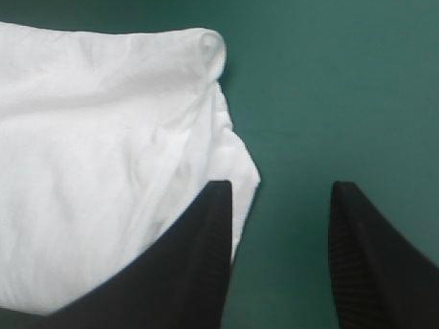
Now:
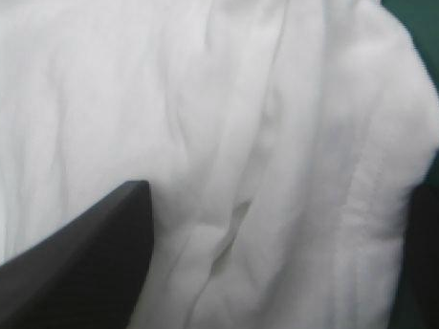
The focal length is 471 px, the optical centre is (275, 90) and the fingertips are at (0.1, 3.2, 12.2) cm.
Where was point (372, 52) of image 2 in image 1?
[230, 151]
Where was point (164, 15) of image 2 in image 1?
[127, 130]
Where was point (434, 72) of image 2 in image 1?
[255, 160]
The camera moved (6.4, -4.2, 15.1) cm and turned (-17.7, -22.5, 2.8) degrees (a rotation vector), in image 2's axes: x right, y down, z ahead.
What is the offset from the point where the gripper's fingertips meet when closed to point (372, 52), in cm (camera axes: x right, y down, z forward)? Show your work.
Same point in image 1: (230, 151)
Lens distortion: small
Without the rotation = (230, 151) rotated by (17.7, 22.5, -2.8) degrees = (421, -1)
Parallax in y = -1 - 52 = -53 px
Pixels from centre = -1 - 90 = -91 px
Depth = (focal length * move down - pixels from centre * move ahead) / parallax = (471 * (-4.2) - (-91) * 15.1) / (-53) = (-1978.2 - (-1374.1)) / (-53) = -604.1 / (-53) = 11.4 cm
Right of the camera = (x - centre x) * depth / focal length = (372 - 275) * 11.4 / 471 = 2.3 cm
Down from the camera = (y - centre y) * depth / focal length = (52 - 90) * 11.4 / 471 = -0.9 cm
From the fingertips = (right, down, depth) - fingertips = (2.3, -0.9, 11.4) - (0.1, 3.2, 12.2) = (2.2, -4.1, -0.8) cm
Is that point where the fingertips would close? no
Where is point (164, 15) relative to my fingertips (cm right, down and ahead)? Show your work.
Same point in image 1: (127, 130)
Lens distortion: small
Without the rotation = (127, 130) rotated by (17.7, 22.5, -2.8) degrees = (315, -15)
Parallax in x = 315 - 164 = 151 px
Pixels from centre = 315 - 275 = 40 px
Depth = (focal length * move right - pixels from centre * move ahead) / parallax = (471 * 6.4 - 40 * 15.1) / 151 = (3014.4 - 604) / 151 = 2410.4 / 151 = 16.0 cm
Right of the camera = (x - centre x) * depth / focal length = (164 - 275) * 16.0 / 471 = -3.8 cm
Down from the camera = (y - centre y) * depth / focal length = (15 - 90) * 16.0 / 471 = -2.5 cm
From the fingertips = (right, down, depth) - fingertips = (-3.8, -2.5, 16.0) - (0.1, 3.2, 12.2) = (-3.9, -5.7, 3.8) cm
Is that point where the fingertips would close? no
